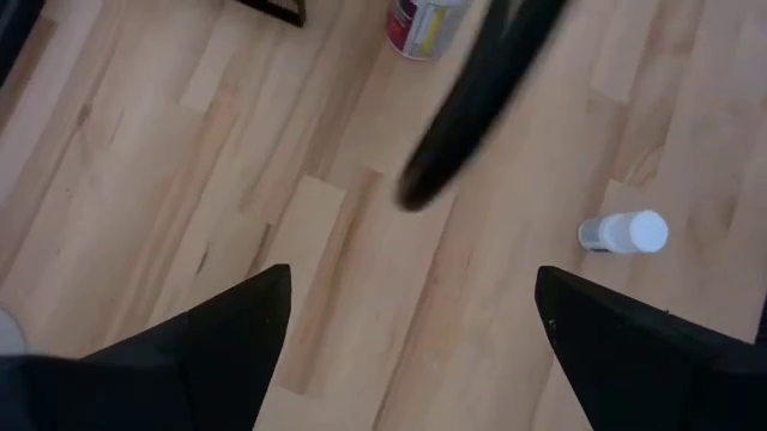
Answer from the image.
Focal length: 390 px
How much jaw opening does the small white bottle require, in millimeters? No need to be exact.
~33 millimetres
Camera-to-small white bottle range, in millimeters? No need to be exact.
~312 millimetres
